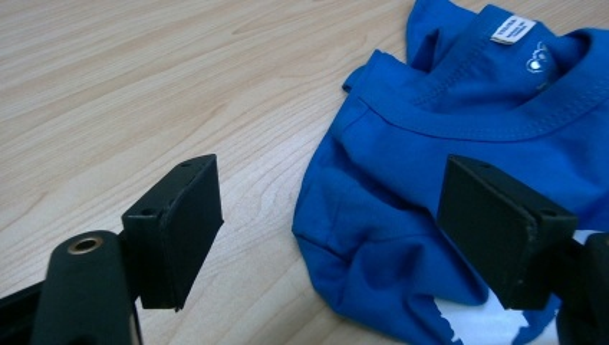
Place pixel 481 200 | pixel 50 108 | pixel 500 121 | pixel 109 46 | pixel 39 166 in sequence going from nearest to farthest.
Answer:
pixel 481 200, pixel 500 121, pixel 39 166, pixel 50 108, pixel 109 46

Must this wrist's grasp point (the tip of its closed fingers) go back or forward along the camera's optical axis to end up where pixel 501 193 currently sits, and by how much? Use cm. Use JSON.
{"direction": "back", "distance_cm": 3.6}

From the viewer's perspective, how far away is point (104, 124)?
200 mm

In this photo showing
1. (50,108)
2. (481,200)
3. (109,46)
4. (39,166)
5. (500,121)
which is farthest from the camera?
(109,46)

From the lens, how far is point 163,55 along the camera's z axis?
0.760 feet

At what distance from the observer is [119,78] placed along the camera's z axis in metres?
0.220

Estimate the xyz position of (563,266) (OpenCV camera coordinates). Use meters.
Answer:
(0.054, 0.020, 0.065)

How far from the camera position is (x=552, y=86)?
130 millimetres

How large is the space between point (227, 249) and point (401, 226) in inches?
3.38

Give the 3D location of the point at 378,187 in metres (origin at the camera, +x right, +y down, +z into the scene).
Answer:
(0.034, 0.007, 0.145)

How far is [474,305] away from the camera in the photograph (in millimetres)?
121

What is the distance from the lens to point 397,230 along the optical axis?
0.127 meters

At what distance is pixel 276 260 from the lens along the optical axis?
154mm

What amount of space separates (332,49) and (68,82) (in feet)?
0.626

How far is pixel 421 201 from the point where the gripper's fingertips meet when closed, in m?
0.041

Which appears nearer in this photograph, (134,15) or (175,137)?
(175,137)

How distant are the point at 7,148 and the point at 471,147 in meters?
0.265

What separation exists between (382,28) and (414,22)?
0.024 m

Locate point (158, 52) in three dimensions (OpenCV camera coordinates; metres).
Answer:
(-0.110, -0.090, 0.233)

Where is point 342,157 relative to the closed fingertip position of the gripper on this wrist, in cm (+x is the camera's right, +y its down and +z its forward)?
(1.1, -1.0, 5.7)

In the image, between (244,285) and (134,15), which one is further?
(134,15)

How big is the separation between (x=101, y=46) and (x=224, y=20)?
0.096 meters

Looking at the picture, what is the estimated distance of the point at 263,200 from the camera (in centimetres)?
17.1

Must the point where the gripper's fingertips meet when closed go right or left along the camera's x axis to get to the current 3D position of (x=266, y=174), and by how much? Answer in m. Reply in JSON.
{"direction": "left", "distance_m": 0.032}

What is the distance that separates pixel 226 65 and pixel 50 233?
0.484 ft

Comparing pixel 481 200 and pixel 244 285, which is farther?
pixel 244 285

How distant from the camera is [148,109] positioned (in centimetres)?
20.5
